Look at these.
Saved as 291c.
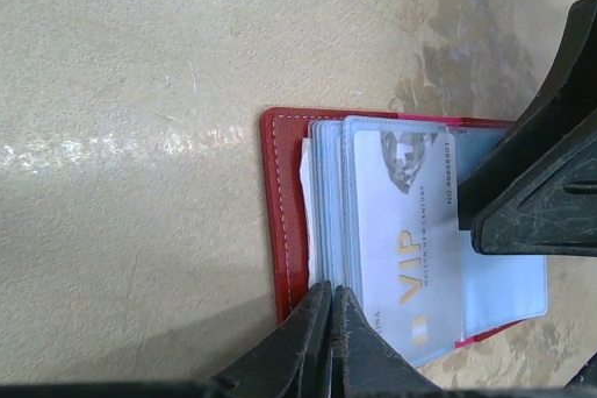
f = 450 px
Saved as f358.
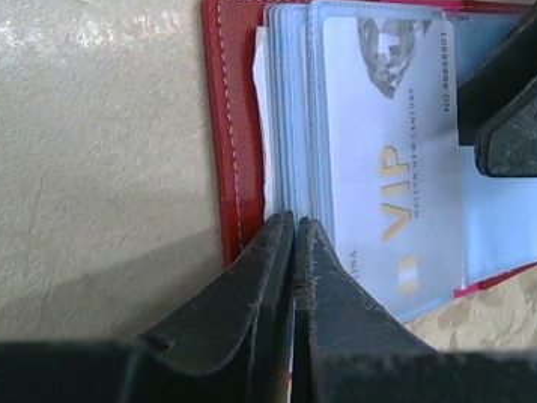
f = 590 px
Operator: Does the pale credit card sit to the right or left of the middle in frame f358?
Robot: right
